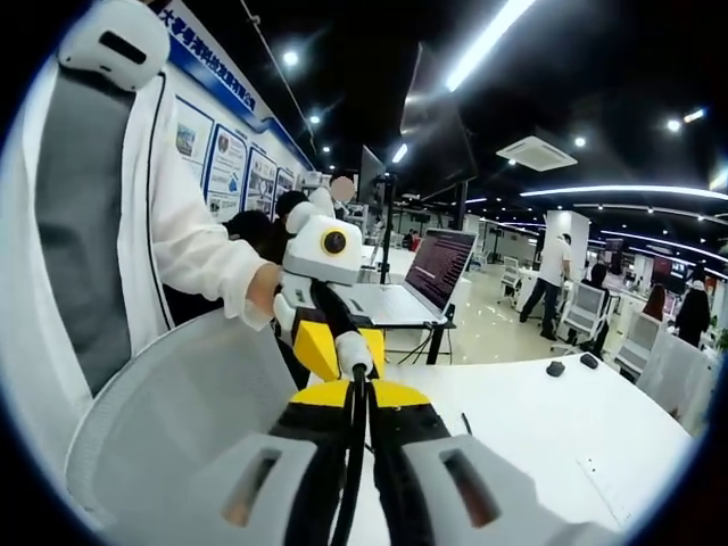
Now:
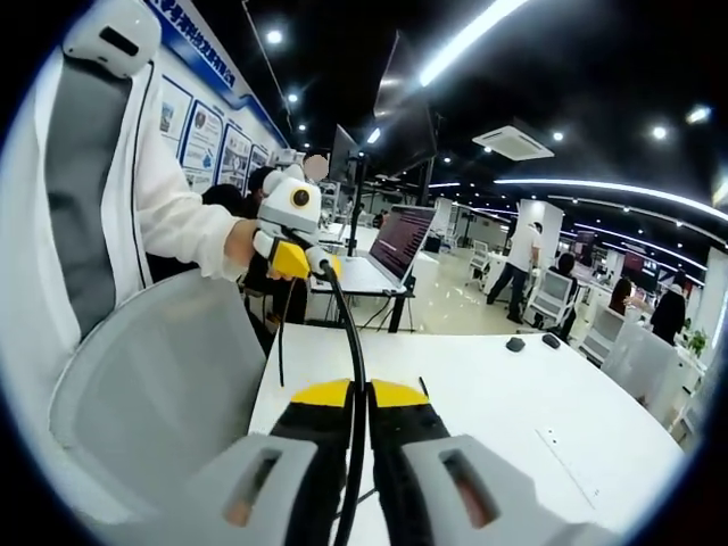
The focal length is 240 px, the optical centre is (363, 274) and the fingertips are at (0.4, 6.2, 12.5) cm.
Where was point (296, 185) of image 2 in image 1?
[327, 226]
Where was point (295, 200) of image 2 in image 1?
[326, 246]
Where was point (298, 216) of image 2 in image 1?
[331, 266]
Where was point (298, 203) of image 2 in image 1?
[331, 249]
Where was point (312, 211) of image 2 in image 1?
[348, 257]
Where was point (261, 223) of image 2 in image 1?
[284, 278]
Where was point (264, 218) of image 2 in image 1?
[289, 271]
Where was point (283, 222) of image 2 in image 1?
[314, 274]
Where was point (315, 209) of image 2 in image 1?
[352, 255]
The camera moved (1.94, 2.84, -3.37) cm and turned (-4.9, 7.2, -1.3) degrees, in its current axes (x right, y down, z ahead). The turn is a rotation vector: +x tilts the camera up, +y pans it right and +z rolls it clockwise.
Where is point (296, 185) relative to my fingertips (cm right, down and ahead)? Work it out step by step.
In image 1: (327, 226)
Lens distortion: small
Without the rotation = (327, 226) rotated by (4.9, -7.2, 1.3) degrees = (296, 201)
Parallax in y = 201 - 185 = 16 px
Pixels from centre = 201 - 274 = -73 px
Depth = (focal length · move down - pixels from centre · move ahead) / parallax = (240 · 2.84 - (-73) · (-3.37)) / 16 = (681.6 - 246.01) / 16 = 435.59 / 16 = 27.2 cm
Right of the camera ≈ -8.2 cm
Down from the camera ≈ -10.8 cm
From the fingertips = (right, down, depth) - fingertips = (-8.2, -10.8, 27.2) - (0.4, 6.2, 12.5) = (-8.6, -17.0, 14.7) cm
Between the fingers? no
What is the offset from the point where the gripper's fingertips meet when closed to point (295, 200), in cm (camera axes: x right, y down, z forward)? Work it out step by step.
In image 1: (326, 246)
Lens distortion: too large to triangulate
Depth ≈ 28.2 cm
Right of the camera ≈ -8.5 cm
Down from the camera ≈ -9.2 cm
From the fingertips = (right, down, depth) - fingertips = (-8.5, -9.2, 28.2) - (0.4, 6.2, 12.5) = (-8.9, -15.4, 15.7) cm
Between the fingers? no
